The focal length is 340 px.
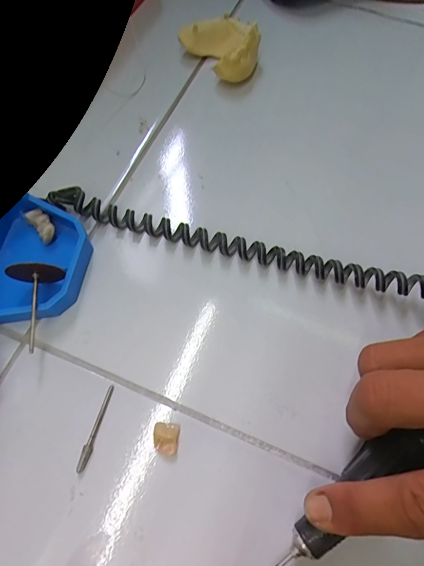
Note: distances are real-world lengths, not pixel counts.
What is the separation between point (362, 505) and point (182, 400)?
0.097m

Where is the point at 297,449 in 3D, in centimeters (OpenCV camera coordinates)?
(4.6, 8.9, 18.5)

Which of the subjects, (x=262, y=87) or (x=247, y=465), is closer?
(x=247, y=465)

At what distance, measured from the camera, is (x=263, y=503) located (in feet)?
0.570

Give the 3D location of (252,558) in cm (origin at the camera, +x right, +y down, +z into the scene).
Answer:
(1.9, 13.2, 16.5)

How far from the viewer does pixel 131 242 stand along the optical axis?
0.224m

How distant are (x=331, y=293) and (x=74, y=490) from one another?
181 mm

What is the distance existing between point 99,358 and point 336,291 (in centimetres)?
15.0

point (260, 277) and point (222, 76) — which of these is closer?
point (260, 277)

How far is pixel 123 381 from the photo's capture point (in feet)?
0.645

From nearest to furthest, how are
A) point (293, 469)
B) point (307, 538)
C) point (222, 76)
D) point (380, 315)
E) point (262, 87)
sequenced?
point (307, 538)
point (293, 469)
point (380, 315)
point (222, 76)
point (262, 87)

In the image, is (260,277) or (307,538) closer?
(307,538)

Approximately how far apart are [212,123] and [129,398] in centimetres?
66.8

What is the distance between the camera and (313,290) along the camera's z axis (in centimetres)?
21.9

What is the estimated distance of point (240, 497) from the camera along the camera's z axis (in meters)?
0.176

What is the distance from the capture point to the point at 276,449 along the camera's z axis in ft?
0.607

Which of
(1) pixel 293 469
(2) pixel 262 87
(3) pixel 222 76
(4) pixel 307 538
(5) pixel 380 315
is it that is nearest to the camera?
(4) pixel 307 538

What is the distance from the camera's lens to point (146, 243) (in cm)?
22.5

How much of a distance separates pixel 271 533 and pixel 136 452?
0.078 meters

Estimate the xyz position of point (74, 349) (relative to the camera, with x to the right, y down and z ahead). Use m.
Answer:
(-0.081, 0.039, 0.203)

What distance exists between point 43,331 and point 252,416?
0.433 feet

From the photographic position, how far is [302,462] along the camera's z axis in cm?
18.2

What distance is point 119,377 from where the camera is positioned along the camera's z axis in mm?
197
